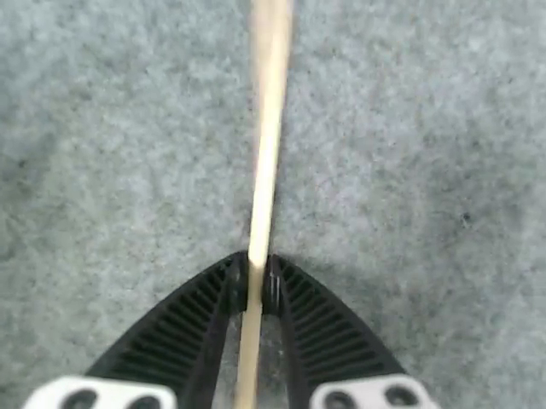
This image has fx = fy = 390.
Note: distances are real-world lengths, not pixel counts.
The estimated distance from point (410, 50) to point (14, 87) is 5in.
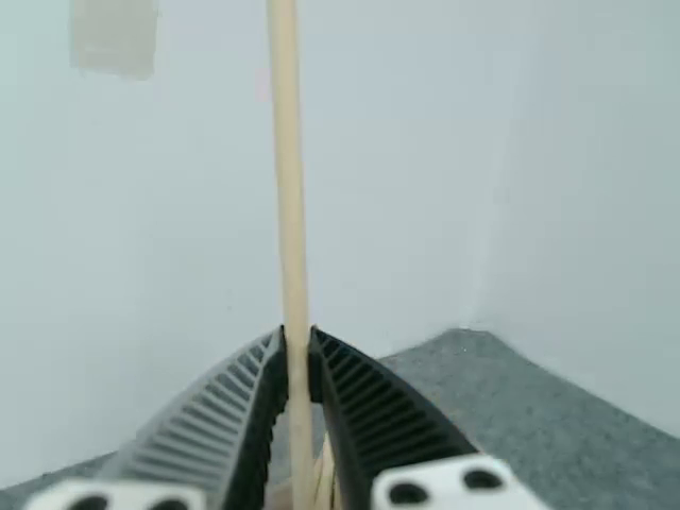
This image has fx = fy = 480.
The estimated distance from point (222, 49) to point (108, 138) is 5in.
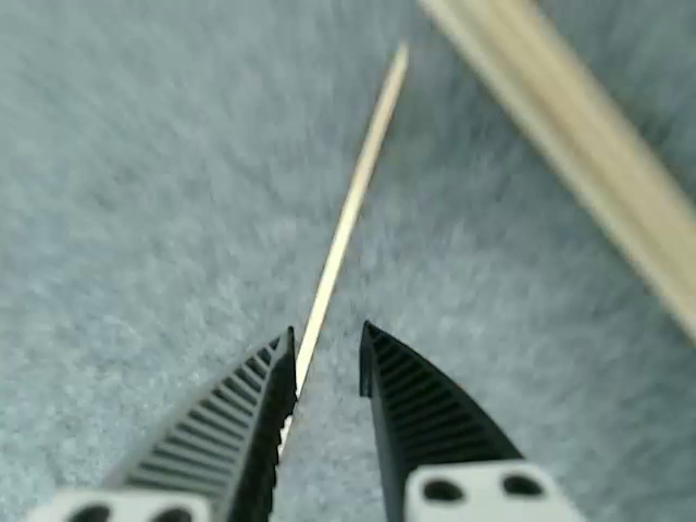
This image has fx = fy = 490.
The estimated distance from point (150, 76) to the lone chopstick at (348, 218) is 4in.
